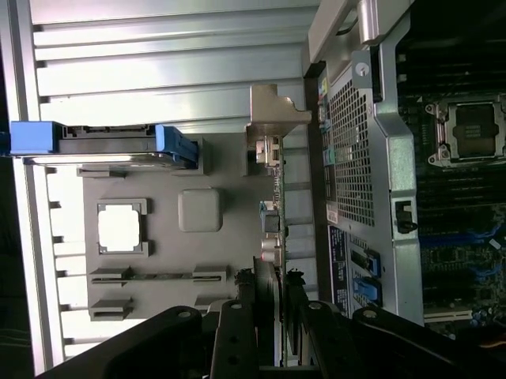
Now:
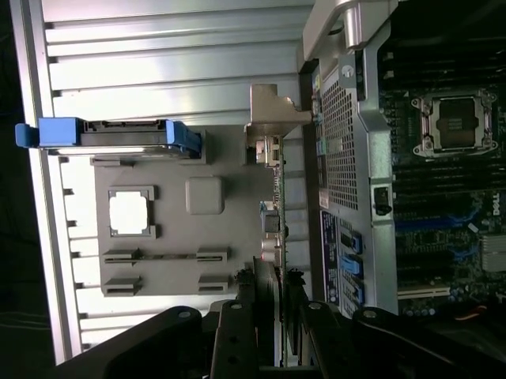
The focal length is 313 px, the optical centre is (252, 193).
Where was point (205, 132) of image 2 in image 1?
[202, 140]
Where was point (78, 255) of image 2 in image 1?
[64, 274]
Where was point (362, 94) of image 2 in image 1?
[378, 95]
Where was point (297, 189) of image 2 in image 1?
[302, 202]
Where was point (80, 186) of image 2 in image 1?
[67, 199]
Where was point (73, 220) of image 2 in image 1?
[59, 236]
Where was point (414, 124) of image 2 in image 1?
[429, 131]
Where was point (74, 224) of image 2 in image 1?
[61, 240]
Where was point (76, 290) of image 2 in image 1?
[61, 312]
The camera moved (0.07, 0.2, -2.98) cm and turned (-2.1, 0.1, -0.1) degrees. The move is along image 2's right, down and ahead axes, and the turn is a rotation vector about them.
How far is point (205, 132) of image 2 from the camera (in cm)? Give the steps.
In image 1: (202, 140)
Lens distortion: small
Corrected for the turn = (202, 140) rotated by (2.1, -0.1, 0.1) degrees = (201, 128)
Disparity in x = 201 - 205 = -4 px, too small to triangulate
Depth by eye ≈ 33.7 cm
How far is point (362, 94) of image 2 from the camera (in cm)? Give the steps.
In image 1: (378, 95)
Lens distortion: small
Corrected for the turn = (378, 95) rotated by (2.1, -0.1, 0.1) degrees = (379, 83)
Disparity in x = 379 - 362 = 17 px
Pixels from centre = 379 - 252 = 127 px
Depth = (focal length × move right - pixels from centre × move ahead) / disparity = (313 × 0.07 - 127 × (-2.98)) / 17 = (21.91 - (-378.46)) / 17 = 400.37 / 17 = 23.6 cm
